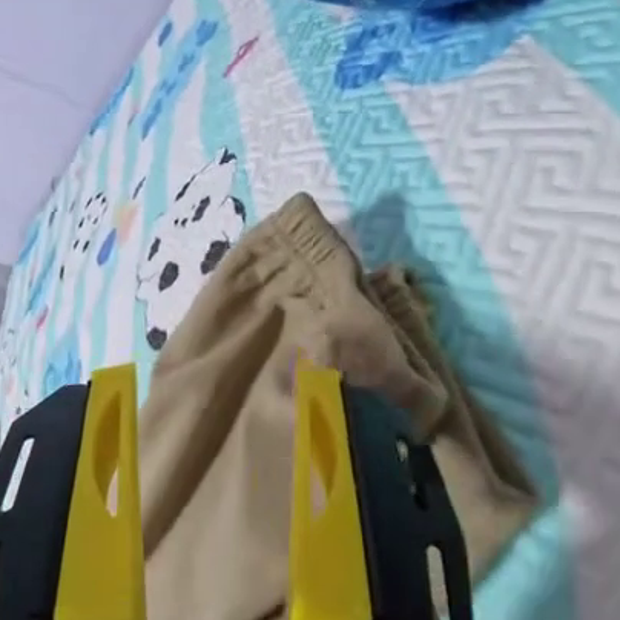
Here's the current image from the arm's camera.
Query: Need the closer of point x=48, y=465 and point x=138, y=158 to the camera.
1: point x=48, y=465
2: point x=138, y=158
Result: 1
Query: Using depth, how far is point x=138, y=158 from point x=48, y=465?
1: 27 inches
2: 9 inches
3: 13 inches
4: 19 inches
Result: 1
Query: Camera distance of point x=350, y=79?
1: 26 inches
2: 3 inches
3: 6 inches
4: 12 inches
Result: 4
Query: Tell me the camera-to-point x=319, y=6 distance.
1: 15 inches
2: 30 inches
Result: 1
